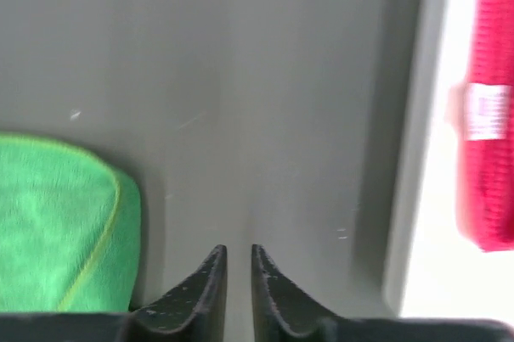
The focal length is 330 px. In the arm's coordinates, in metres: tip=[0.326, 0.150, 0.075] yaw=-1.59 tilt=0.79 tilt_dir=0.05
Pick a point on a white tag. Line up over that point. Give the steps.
White tag: at (488, 106)
Where the gripper would land: (247, 231)
Offset right in the picture ~ 0.114 m
Offset up in the picture ~ 0.066 m
Picture right, in the arm's axes = (cos(yaw), sin(yaw)) = (cos(-1.59), sin(-1.59)) = (-0.019, -1.000)
Picture up, in the arm's axes = (-sin(yaw), cos(yaw)) = (1.000, -0.019)
Move = offset right * picture right + offset up * picture up = 0.114 * (-0.019, -1.000) + 0.066 * (1.000, -0.019) = (0.064, -0.115) m
Goal = tip + move = (0.326, 0.150) + (0.064, -0.115) = (0.390, 0.035) m
Distance to move = sqrt(0.064**2 + (-0.115)**2) = 0.132 m
Already lined up (within 0.02 m)? 0.132 >= 0.02, so no
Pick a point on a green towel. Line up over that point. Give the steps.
Green towel: at (57, 212)
Where the gripper would land: (247, 231)
Offset right in the picture ~ -0.123 m
Offset up in the picture ~ 0.010 m
Picture right, in the arm's axes = (cos(yaw), sin(yaw)) = (cos(-1.59), sin(-1.59)) = (-0.019, -1.000)
Picture up, in the arm's axes = (-sin(yaw), cos(yaw)) = (1.000, -0.019)
Move = offset right * picture right + offset up * picture up = -0.123 * (-0.019, -1.000) + 0.010 * (1.000, -0.019) = (0.012, 0.123) m
Goal = tip + move = (0.326, 0.150) + (0.012, 0.123) = (0.338, 0.273) m
Distance to move = sqrt(0.012**2 + 0.123**2) = 0.124 m
Already lined up (within 0.02 m)? 0.124 >= 0.02, so no
